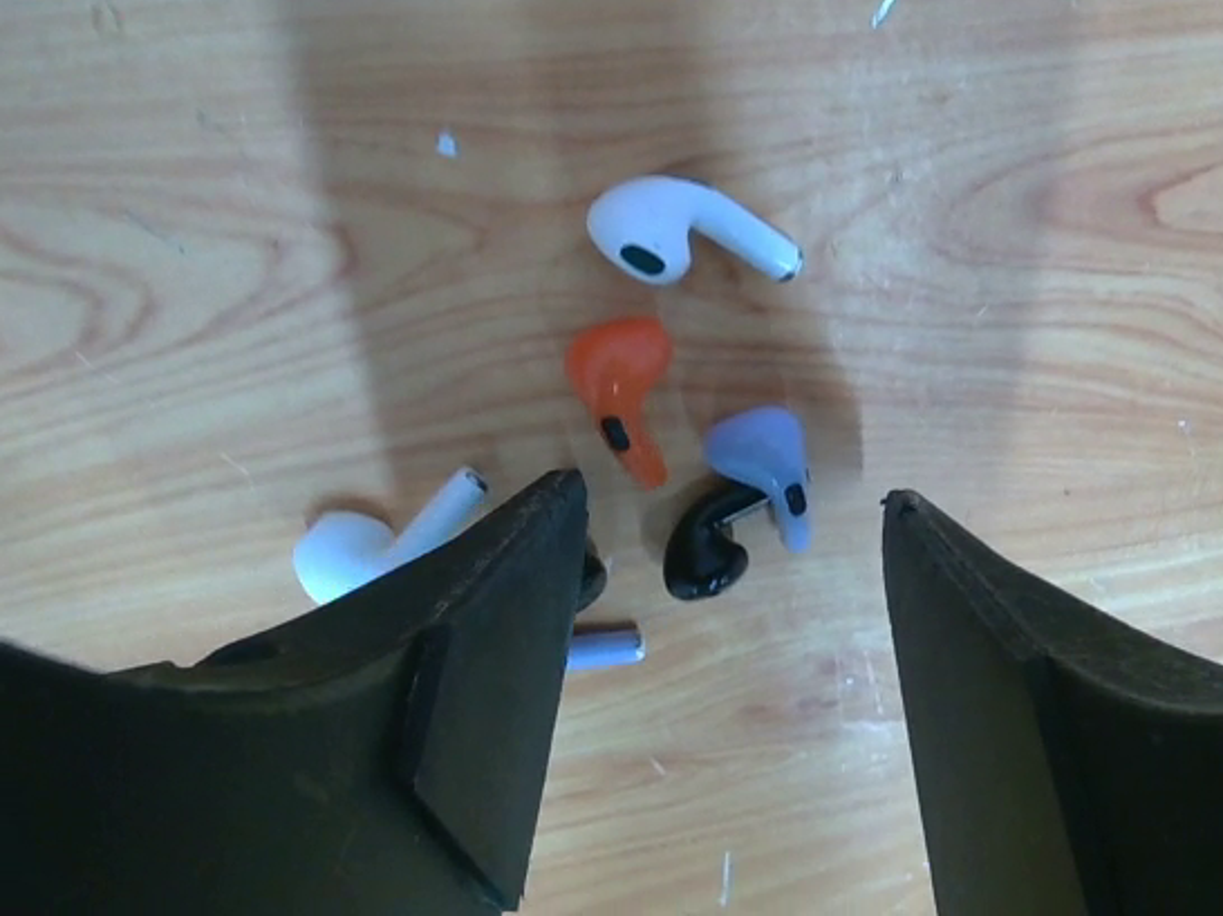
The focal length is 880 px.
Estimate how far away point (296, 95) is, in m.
0.114
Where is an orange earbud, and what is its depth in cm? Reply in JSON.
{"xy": [619, 357], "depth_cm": 13.5}
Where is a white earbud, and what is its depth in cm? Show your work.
Location: (346, 552)
Opposite edges: (296, 573), (480, 480)
Size in the image = √((480 − 296)² + (573 − 480)²) = 206 px
True size ≈ 3.3 cm
Depth = focal length × true size ÷ size in the image = 880 × 3.3 ÷ 206 = 14.1 cm
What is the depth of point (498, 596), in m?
0.098
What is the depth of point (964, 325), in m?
0.149
